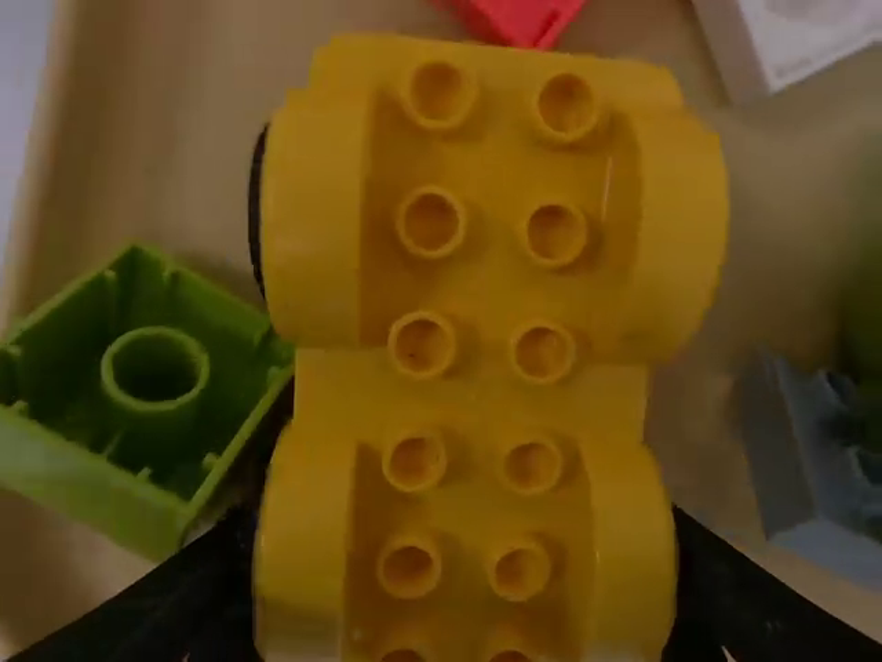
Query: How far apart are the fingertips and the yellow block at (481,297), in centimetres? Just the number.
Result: 4.8
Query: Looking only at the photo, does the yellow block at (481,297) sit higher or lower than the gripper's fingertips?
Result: higher
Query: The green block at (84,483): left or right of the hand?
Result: left
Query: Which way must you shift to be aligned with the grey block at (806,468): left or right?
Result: right
